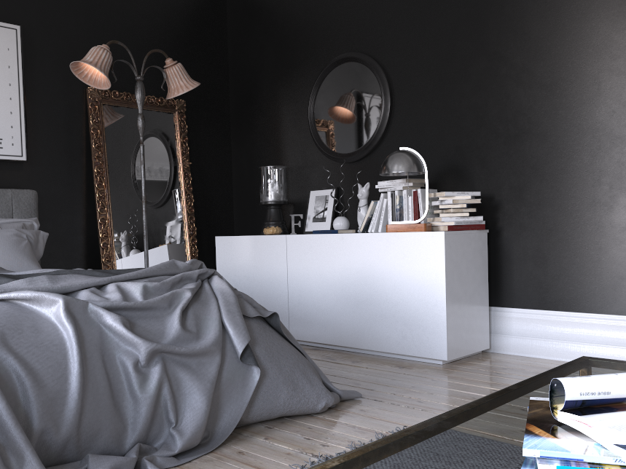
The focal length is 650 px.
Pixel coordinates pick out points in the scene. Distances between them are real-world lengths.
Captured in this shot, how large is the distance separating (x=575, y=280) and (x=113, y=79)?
4.12 m

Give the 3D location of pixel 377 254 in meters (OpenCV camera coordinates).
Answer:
(0.46, 0.14, 4.54)

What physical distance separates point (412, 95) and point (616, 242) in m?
1.91

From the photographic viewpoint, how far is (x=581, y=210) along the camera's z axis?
420cm

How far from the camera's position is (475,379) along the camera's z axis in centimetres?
383

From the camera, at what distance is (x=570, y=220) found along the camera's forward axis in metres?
4.25

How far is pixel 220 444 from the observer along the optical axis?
2.78m

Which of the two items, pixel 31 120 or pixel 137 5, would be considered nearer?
pixel 31 120

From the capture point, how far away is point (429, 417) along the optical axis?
3088 mm

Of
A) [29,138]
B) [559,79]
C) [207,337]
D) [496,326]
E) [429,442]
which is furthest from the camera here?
[29,138]

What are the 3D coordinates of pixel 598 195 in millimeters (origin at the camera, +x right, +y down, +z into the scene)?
(1816, -247, 4123)

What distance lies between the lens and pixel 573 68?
166 inches

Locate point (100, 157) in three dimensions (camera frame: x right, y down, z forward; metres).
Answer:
(-1.81, -0.65, 5.50)

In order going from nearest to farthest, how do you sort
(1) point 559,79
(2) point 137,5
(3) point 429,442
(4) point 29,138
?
(3) point 429,442, (1) point 559,79, (4) point 29,138, (2) point 137,5

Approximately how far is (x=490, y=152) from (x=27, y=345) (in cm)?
338

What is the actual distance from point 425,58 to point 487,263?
166 centimetres

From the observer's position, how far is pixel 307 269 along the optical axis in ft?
16.5

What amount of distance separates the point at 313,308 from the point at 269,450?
2.33 meters

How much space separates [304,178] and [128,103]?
5.55ft

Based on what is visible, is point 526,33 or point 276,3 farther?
point 276,3

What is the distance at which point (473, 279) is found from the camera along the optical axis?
4411mm

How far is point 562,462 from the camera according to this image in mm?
769

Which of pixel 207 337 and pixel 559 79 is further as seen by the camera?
pixel 559 79
